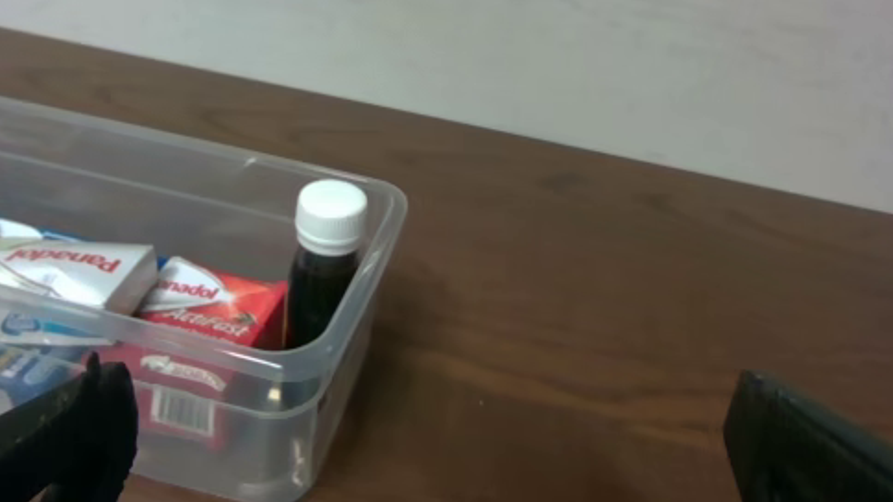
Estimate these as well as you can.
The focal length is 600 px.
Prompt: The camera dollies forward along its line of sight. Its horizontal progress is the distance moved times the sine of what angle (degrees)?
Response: around 55°

